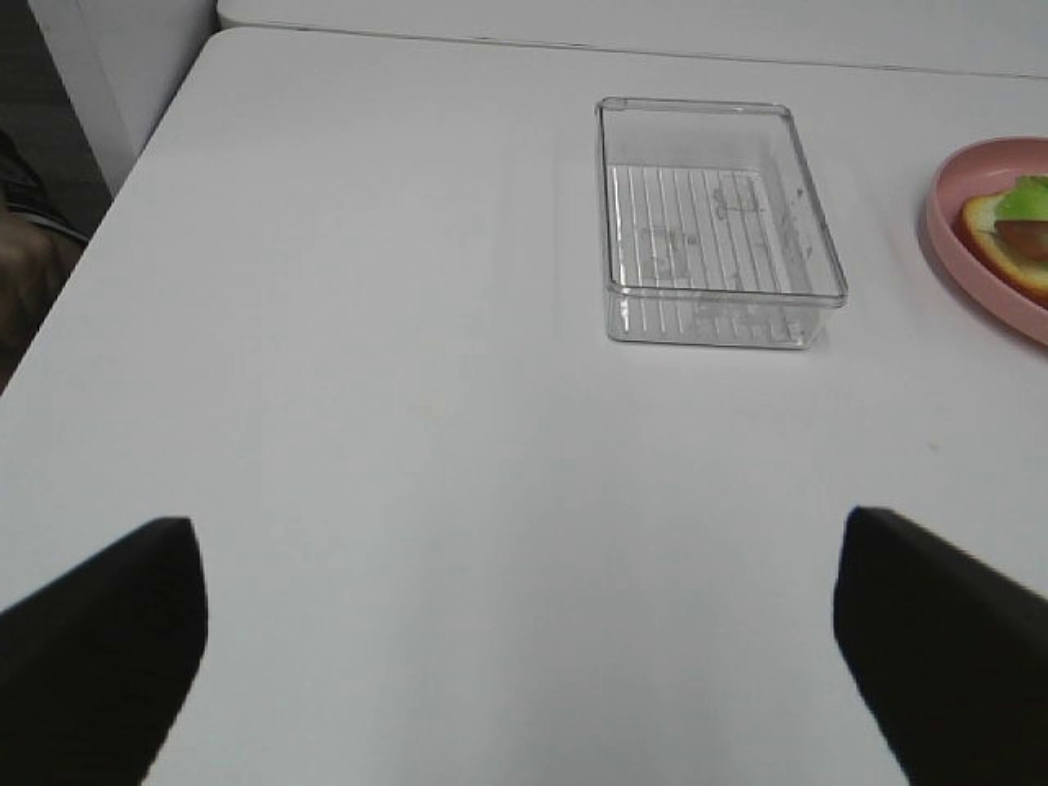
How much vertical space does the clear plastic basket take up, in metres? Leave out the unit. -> 0.046
